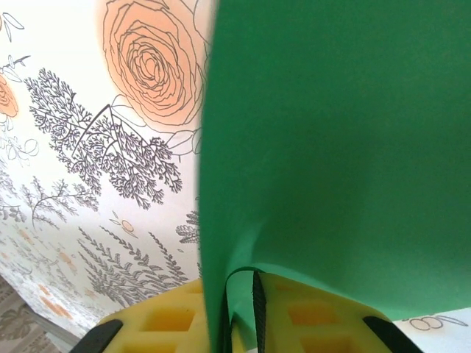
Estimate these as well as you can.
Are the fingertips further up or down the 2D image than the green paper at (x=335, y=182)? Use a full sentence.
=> In the 2D image, the fingertips appear further down.
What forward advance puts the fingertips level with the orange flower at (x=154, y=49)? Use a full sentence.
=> Measured along the approach axis, the fingertips are short of the orange flower at (x=154, y=49) by 19 mm.
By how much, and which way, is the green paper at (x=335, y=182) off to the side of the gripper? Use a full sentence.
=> The left-right offset of the green paper at (x=335, y=182) with respect to the end effector is 23 mm right.
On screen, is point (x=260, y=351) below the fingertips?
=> Yes.
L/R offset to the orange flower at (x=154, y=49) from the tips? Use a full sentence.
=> Relative to the jaws, the side-to-side position of the orange flower at (x=154, y=49) is 24 mm left.
